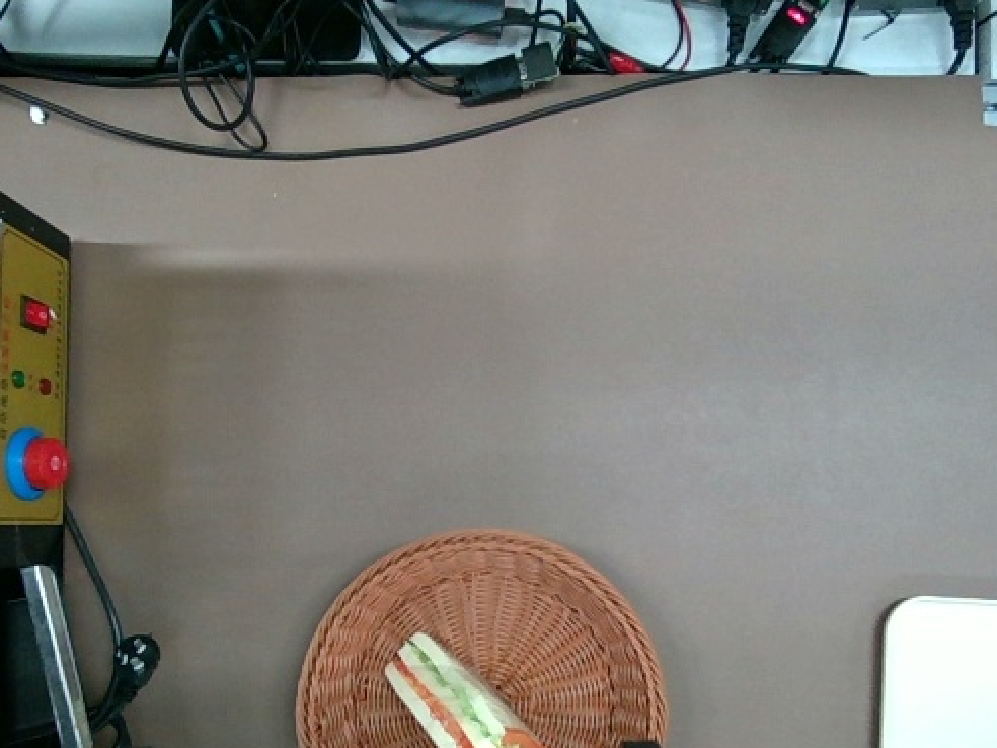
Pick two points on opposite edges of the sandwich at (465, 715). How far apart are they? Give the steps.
Physical size ≈ 5.5 cm
Endpoints: (436, 746), (490, 691)
Size in pixels = √((490 − 436)² + (746 − 691)²) = 77 px
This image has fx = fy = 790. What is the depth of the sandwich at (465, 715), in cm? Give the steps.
Distance = focal length × physical size / size in pixels = 790 × 5.5 / 77 = 56.4 cm
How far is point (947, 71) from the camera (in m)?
0.703
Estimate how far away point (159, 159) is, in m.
0.705
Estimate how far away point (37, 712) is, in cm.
62.6
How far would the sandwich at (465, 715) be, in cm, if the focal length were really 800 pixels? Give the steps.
Distance = focal length × physical size / size in pixels = 800 × 5.5 / 77 = 57.1 cm
